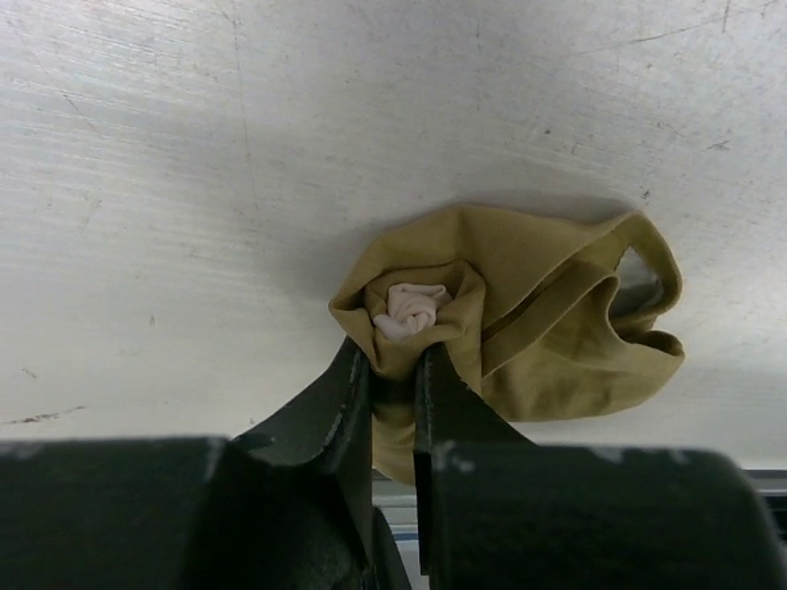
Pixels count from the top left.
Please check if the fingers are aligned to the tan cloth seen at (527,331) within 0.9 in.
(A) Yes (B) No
(B) No
